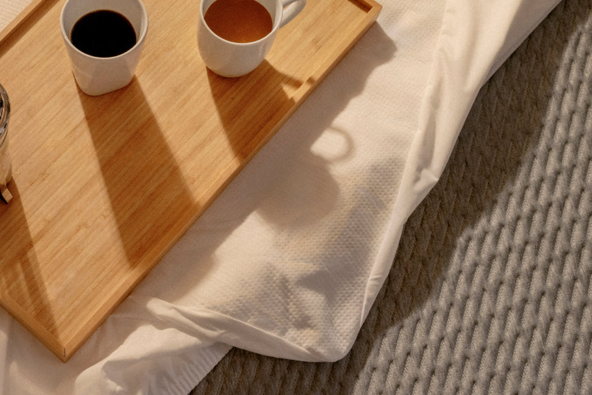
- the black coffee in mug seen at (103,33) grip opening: 64 mm
